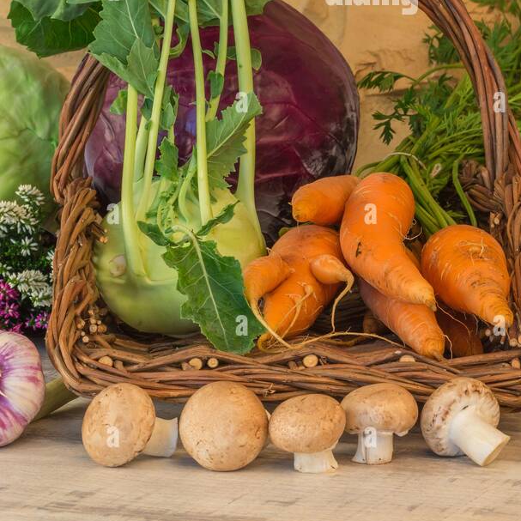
Which is closer to the camera if you compare the mushroom cap at [223, 426] and the purple cabbage? Tell me briefly. -> The mushroom cap is nearer the lens.
Compared to 0.06 m, is the mushroom cap at [223, 426] wider? True or false? -> false
How wide do my fingers need to spread to hold the white button mushroom at [125, 427] (m)? Tell me briefly. -> Approximately 0.043 m.
What depth does the camera see the white button mushroom at [125, 427] at (m)? Tell me briefly. -> The white button mushroom at [125, 427] sits about 0.924 m away.
